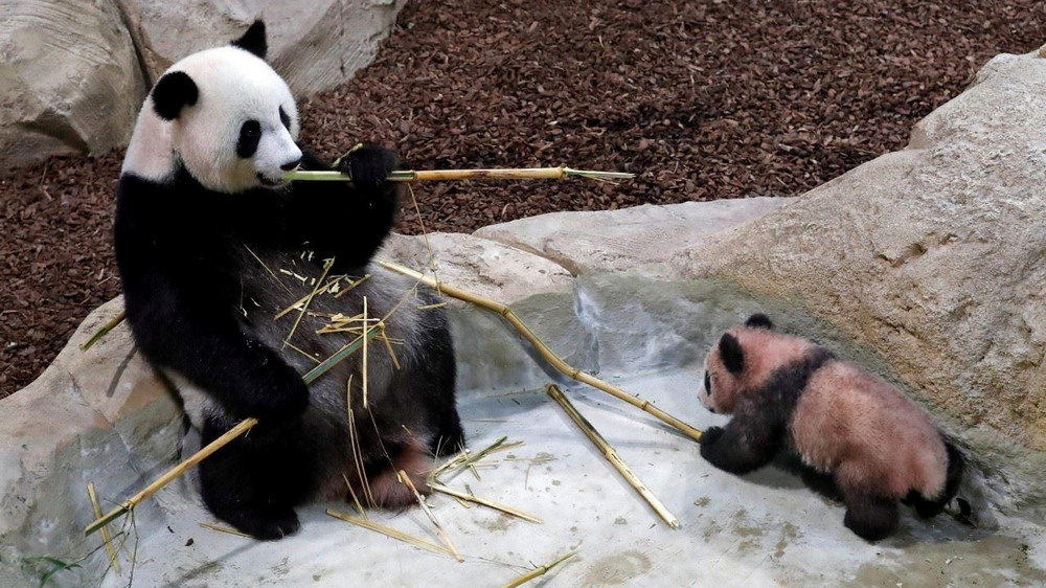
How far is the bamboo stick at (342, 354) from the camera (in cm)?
374.6
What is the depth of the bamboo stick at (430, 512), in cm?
374.0
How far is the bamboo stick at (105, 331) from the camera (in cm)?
395.5
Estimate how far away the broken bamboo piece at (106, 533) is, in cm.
354.7
